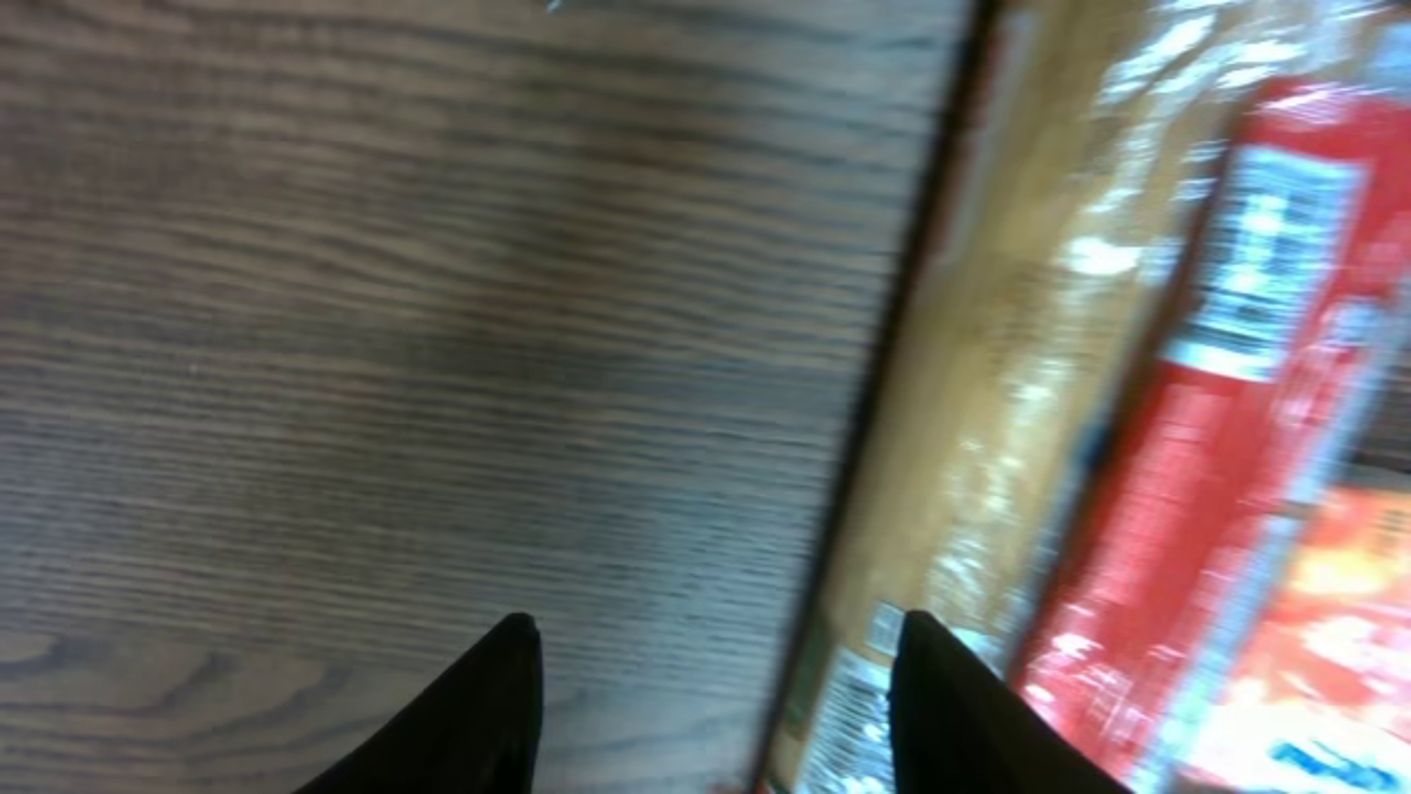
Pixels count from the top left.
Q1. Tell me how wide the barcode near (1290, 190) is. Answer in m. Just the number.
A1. 0.019

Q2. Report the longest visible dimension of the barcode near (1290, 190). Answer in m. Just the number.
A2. 0.032

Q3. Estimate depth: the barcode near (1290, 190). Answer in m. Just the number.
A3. 0.103

